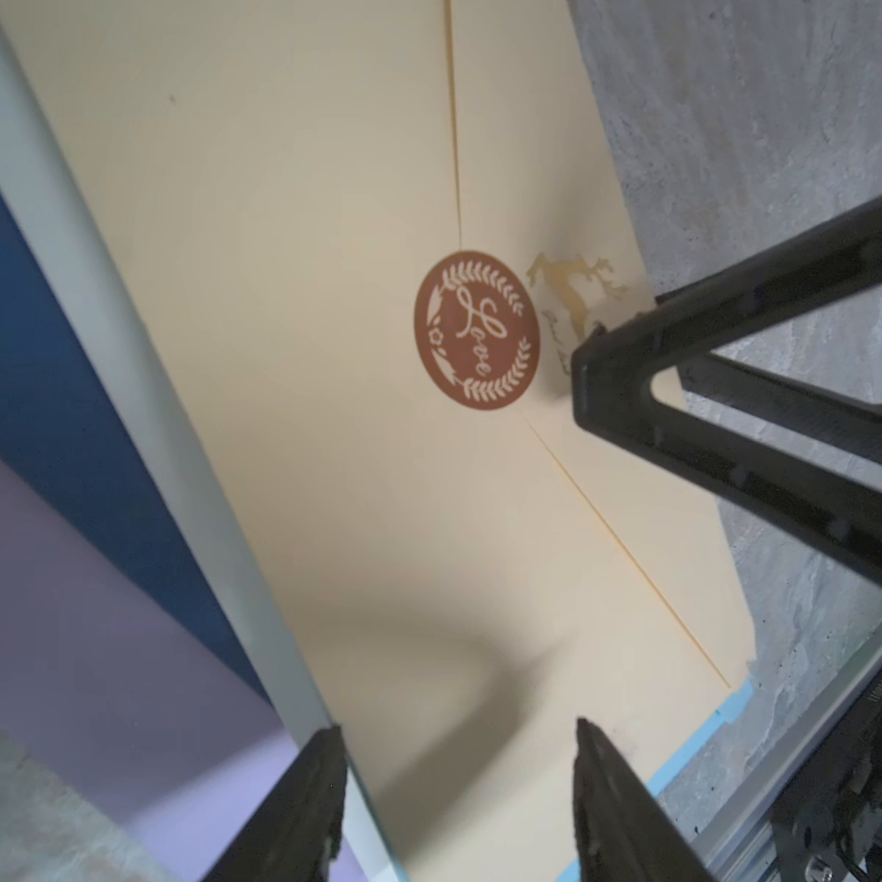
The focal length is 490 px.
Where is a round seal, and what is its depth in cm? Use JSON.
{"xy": [475, 314], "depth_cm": 10.7}
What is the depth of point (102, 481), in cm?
9.1
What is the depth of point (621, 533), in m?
0.134
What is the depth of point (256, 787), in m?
0.112
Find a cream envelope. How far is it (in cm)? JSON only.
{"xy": [298, 148], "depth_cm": 8.5}
